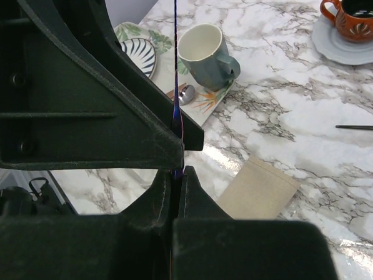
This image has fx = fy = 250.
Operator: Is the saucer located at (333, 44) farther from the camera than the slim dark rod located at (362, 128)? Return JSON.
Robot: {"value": true}
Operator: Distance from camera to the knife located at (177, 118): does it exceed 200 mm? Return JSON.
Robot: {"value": false}
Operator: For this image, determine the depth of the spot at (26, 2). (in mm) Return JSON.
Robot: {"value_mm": 95}
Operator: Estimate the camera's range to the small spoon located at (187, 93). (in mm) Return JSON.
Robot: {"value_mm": 512}
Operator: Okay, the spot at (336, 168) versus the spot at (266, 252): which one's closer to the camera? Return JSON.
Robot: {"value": "spot at (266, 252)"}
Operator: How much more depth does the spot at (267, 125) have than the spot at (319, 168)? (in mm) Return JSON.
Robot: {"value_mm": 60}
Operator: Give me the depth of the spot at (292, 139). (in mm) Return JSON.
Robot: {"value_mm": 407}
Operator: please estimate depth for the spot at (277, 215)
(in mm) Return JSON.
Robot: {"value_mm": 357}
